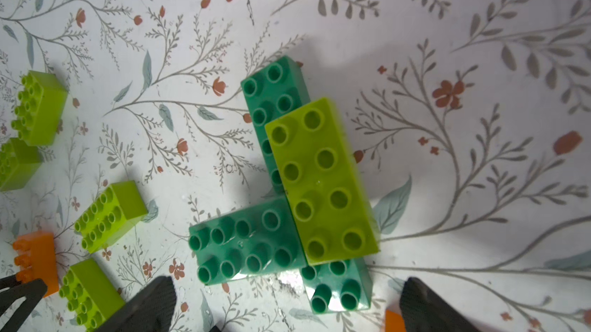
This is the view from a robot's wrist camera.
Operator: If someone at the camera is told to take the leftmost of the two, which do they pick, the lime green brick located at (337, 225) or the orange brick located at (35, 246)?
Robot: The orange brick
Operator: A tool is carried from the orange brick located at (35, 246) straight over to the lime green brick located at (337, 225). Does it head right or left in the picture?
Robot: Right
